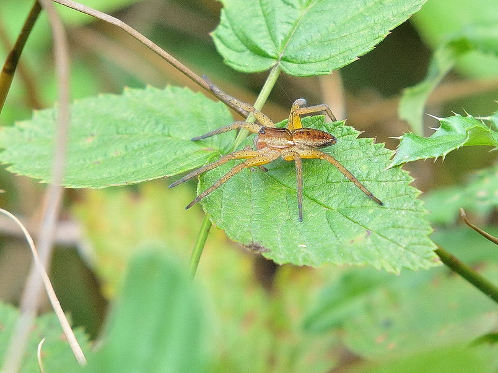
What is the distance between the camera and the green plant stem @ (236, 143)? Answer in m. ~0.144 m
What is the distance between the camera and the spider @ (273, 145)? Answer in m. ~0.159 m
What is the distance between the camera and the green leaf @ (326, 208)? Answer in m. ~0.132 m
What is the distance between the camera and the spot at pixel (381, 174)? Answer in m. ~0.131 m
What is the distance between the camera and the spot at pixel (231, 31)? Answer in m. ~0.150 m
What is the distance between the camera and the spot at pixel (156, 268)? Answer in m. ~0.089 m
